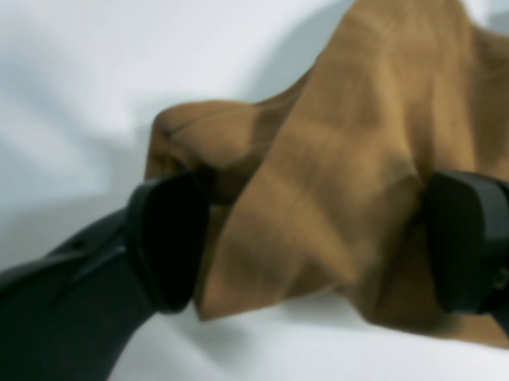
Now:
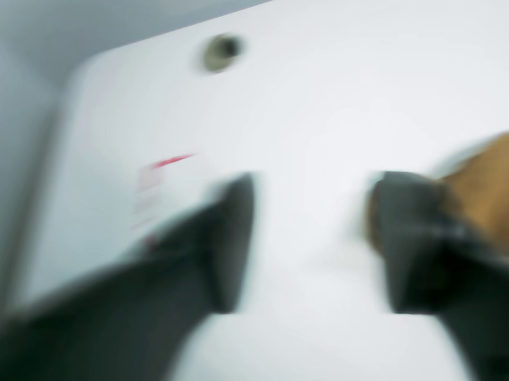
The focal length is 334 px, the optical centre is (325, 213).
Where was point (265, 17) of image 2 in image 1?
out of view
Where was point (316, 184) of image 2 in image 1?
[193, 35]
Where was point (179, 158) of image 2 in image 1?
out of view
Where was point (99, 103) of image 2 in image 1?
out of view
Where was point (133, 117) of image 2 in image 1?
out of view
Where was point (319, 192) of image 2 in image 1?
[202, 53]
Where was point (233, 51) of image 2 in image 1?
out of view
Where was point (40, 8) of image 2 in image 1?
out of view
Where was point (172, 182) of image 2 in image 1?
out of view
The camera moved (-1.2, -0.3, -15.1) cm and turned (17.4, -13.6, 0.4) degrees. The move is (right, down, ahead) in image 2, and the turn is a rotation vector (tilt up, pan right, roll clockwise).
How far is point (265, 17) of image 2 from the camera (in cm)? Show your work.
Same point in image 1: out of view, so can't triangulate
Estimated depth ≈ 45.4 cm
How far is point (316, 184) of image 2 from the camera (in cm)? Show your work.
Same point in image 1: (193, 35)
Lens distortion: small
Corrected for the turn = (193, 35) rotated by (-17.4, 13.6, -0.4) degrees = (286, 157)
Shift in x = 286 − 316 = -30 px
Pixels from centre = 286 − 325 = -39 px
Depth = (focal length × move right − pixels from centre × move ahead) / shift = (334 × (-1.2) − (-39) × (-15.1)) / (-30) = (-400.8 − 588.9) / (-30) = -989.7 / (-30) = 33.0 cm
